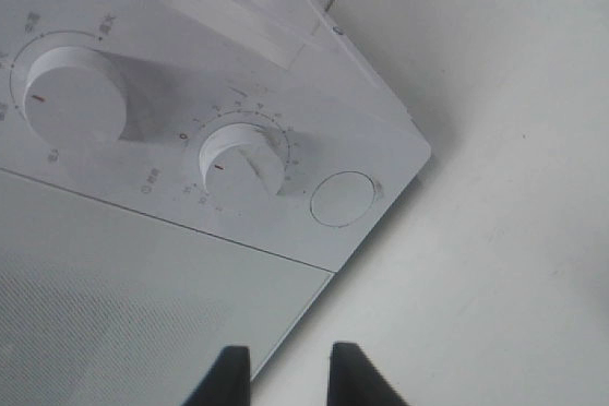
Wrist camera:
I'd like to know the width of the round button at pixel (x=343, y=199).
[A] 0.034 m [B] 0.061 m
A
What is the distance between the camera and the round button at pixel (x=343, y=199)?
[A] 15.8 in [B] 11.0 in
B
